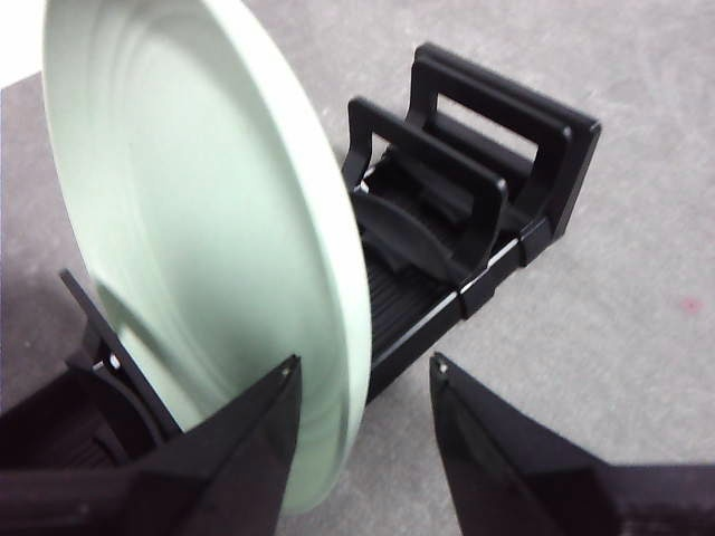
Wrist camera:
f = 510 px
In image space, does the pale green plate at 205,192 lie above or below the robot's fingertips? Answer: In the image, the pale green plate at 205,192 is above the robot's fingertips.
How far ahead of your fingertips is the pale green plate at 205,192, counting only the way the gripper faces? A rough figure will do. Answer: 4 centimetres or so.
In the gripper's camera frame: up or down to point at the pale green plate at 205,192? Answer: Camera frame says up.
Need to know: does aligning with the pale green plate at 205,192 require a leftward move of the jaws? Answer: Yep
